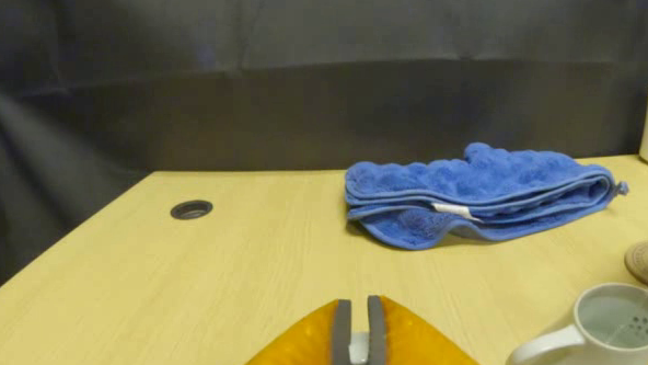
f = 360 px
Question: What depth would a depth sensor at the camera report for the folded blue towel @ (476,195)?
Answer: ~37.0 cm

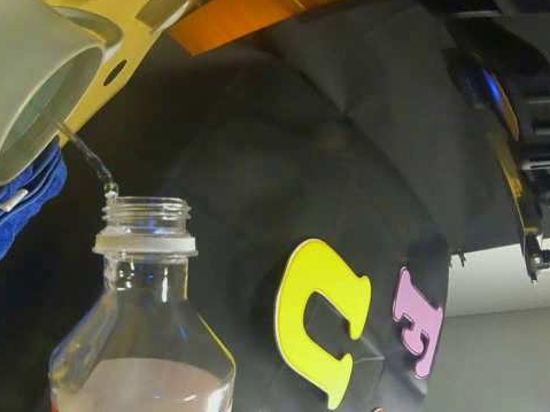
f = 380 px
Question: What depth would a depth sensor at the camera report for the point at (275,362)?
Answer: ~64.0 cm

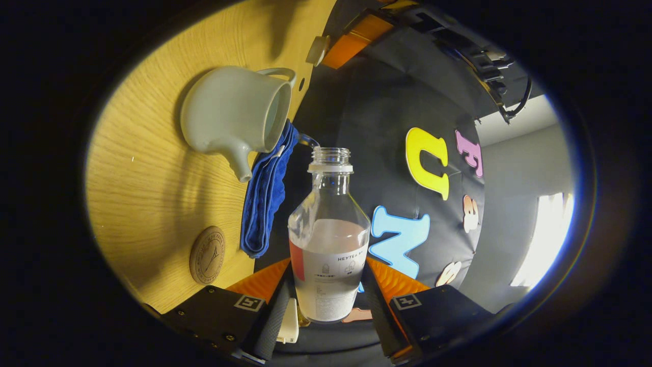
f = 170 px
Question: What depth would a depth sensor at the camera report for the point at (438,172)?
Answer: ~62.6 cm

